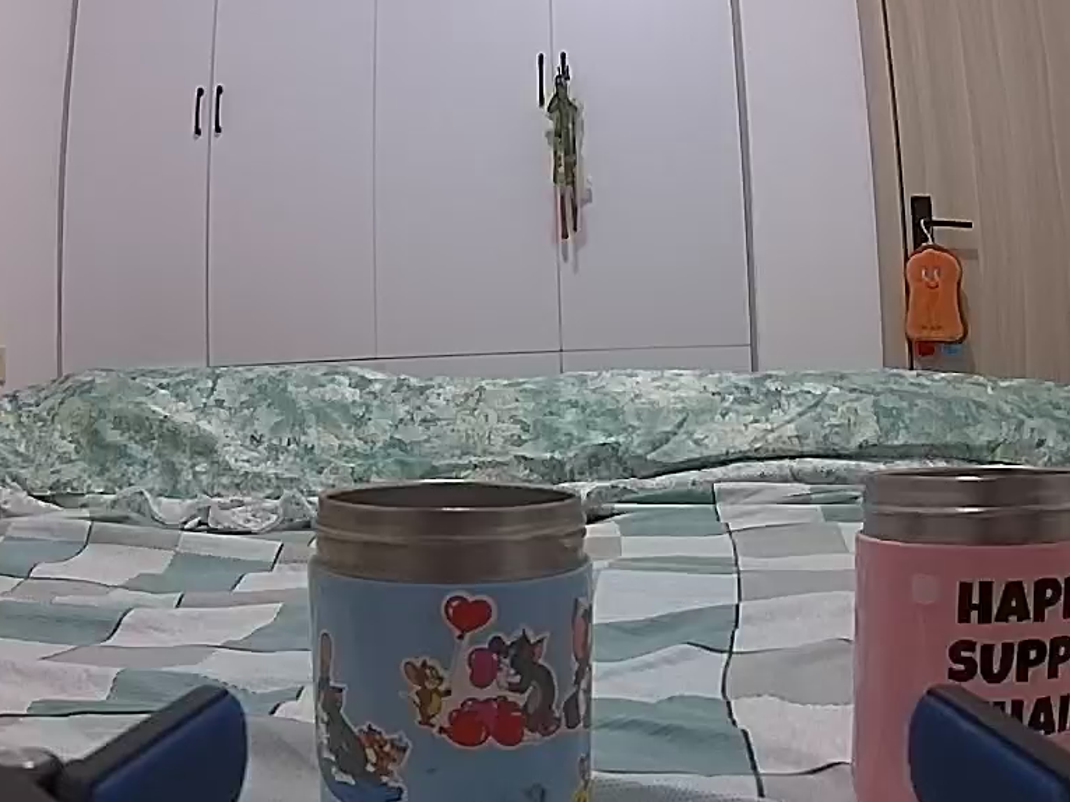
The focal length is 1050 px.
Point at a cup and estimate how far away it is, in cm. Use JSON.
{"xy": [450, 600], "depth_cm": 26.4}
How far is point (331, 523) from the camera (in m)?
0.28
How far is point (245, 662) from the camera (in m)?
0.55
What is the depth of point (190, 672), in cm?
51.7
